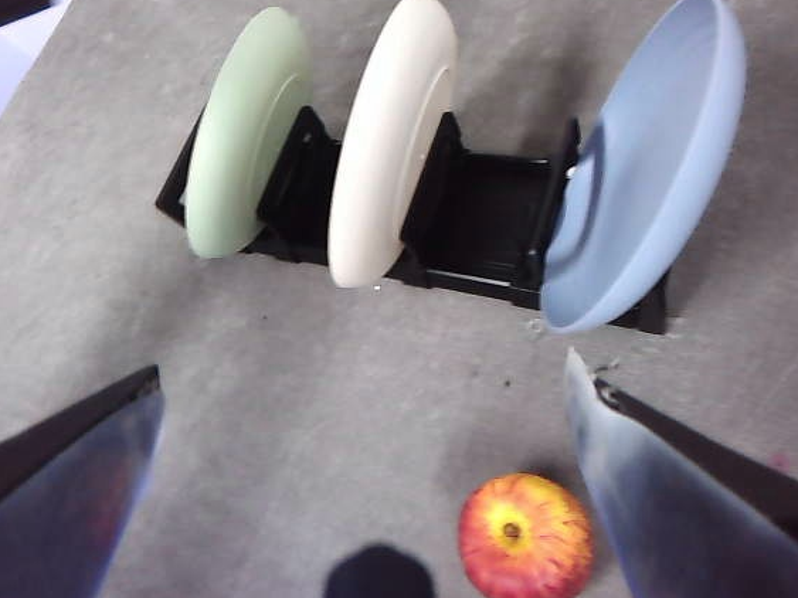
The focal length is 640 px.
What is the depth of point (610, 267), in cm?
37.7
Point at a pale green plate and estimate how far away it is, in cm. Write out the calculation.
Pixel: (262, 85)
Endpoints: (198, 255), (291, 16)
Size in the image = √((291 − 198)² + (255 − 16)²) = 256 px
Actual size ≈ 18.3 cm
Depth = focal length × actual size ÷ size in the image = 640 × 18.3 ÷ 256 = 45.8 cm
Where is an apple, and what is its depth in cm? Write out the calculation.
Pixel: (523, 525)
Endpoints: (459, 537), (591, 537)
Size in the image = 591 − 459 = 132 px
Actual size ≈ 7.0 cm
Depth = focal length × actual size ÷ size in the image = 640 × 7.0 ÷ 132 = 33.9 cm
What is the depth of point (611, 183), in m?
0.44
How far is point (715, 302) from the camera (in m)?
0.41
